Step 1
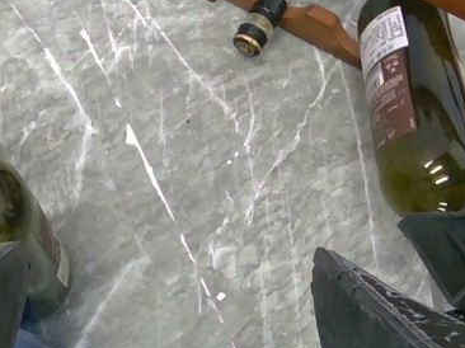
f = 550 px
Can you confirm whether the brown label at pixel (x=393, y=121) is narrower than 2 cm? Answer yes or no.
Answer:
no
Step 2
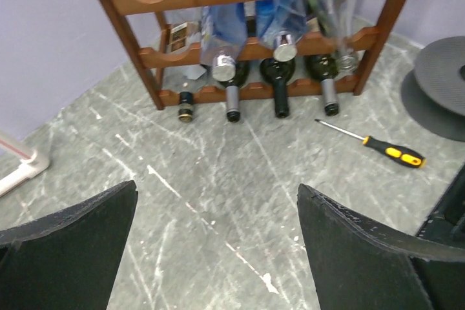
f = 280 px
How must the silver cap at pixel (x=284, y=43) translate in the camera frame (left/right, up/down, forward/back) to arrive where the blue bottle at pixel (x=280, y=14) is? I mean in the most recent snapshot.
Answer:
left: 0.1 cm, up: 5.7 cm, forward: 2.6 cm
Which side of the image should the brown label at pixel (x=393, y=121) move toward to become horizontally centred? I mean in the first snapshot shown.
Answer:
left
